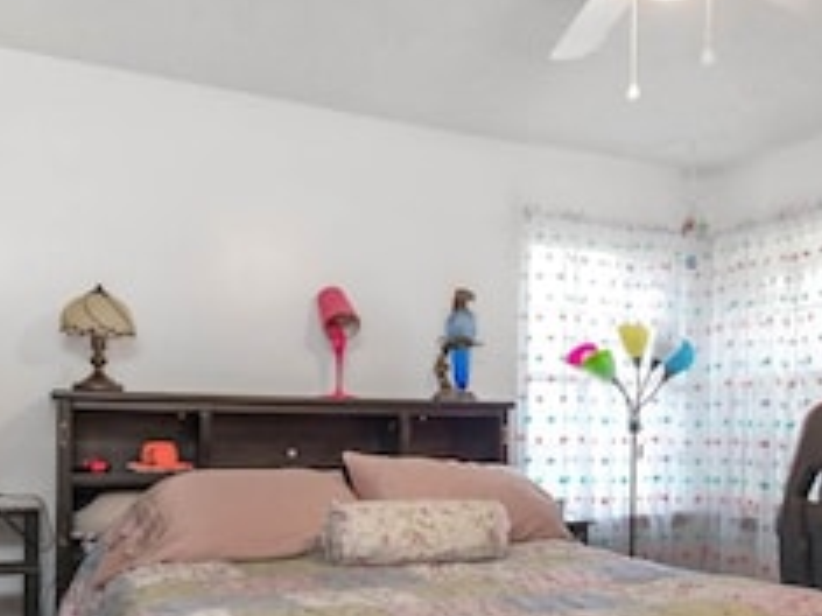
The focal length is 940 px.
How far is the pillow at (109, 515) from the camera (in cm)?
306.2
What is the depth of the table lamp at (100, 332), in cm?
313.3
